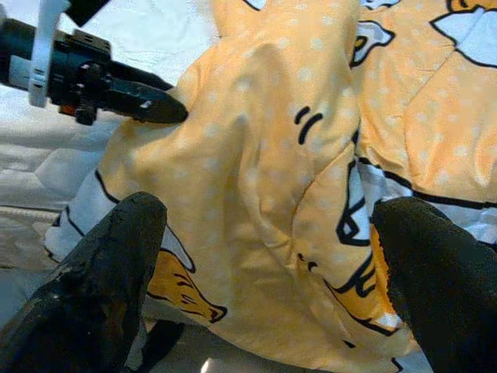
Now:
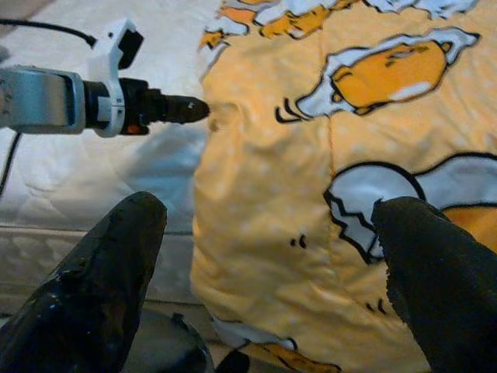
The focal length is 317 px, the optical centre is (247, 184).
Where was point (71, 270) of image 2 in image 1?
on the gripper
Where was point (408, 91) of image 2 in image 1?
hidden
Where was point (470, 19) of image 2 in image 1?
[391, 15]
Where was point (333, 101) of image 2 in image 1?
hidden
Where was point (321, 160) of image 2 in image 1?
[195, 150]
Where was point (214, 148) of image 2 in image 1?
hidden
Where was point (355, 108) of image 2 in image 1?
hidden
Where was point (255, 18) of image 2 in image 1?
out of view
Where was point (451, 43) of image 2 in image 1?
[365, 39]
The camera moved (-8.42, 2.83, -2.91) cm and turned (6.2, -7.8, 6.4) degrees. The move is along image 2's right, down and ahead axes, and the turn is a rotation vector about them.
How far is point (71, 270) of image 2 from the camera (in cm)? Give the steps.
Match in image 1: it moves with the camera, so can't triangulate
Estimated depth ~ 6.2 cm
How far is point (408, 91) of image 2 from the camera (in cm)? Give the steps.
Match in image 1: hidden, so can't triangulate
Estimated depth ~ 35.0 cm
